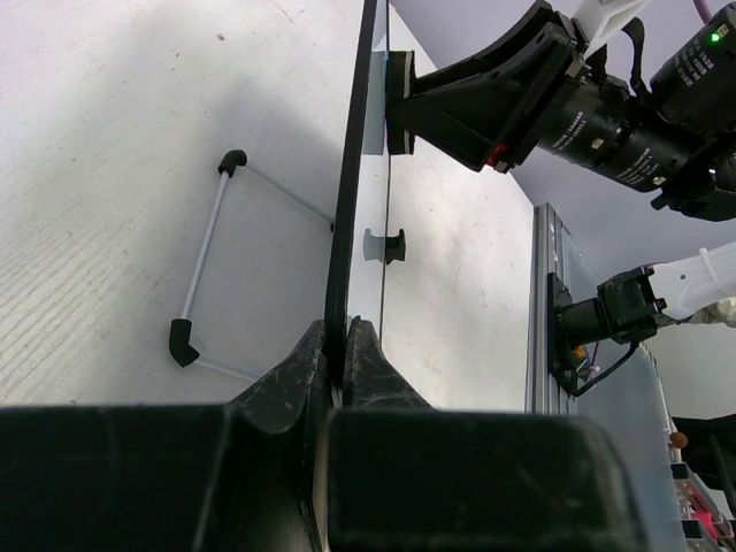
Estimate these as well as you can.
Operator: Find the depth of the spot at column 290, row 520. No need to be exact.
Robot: approx. 0.07 m
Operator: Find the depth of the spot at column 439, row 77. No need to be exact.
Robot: approx. 0.33 m
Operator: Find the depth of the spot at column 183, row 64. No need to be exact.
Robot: approx. 0.31 m
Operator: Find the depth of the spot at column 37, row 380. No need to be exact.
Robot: approx. 0.19 m
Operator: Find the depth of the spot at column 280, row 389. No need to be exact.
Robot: approx. 0.09 m
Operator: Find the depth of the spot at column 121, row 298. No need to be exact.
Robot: approx. 0.23 m
